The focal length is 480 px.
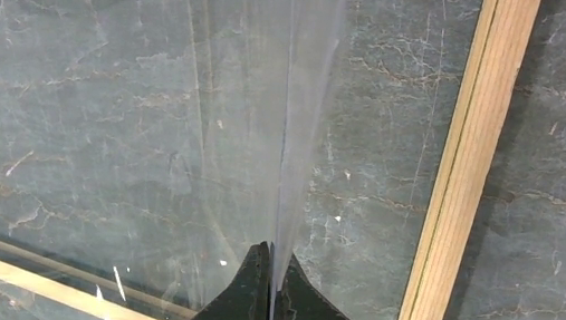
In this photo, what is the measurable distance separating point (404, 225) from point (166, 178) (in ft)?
0.449

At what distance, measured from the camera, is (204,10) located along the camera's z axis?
0.822ft

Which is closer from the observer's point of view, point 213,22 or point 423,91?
point 423,91

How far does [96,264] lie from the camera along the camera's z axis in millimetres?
316

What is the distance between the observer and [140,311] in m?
0.312

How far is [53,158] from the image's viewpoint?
1.009 feet

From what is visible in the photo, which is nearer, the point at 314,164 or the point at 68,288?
the point at 314,164

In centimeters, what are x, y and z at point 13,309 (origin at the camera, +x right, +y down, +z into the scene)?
(-20.6, 11.4, 35.6)

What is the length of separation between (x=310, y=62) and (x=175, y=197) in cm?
11.2

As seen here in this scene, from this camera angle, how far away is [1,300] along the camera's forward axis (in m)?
0.359

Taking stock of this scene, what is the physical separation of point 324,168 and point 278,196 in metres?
0.030

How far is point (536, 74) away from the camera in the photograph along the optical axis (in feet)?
0.677

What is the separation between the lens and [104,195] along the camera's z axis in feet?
0.984

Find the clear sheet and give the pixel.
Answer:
(252,99)

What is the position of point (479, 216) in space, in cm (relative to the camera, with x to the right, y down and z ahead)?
(9.2, 2.7, 22.6)

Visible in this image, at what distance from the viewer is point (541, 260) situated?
0.221m

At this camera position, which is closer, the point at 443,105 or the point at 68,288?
the point at 443,105
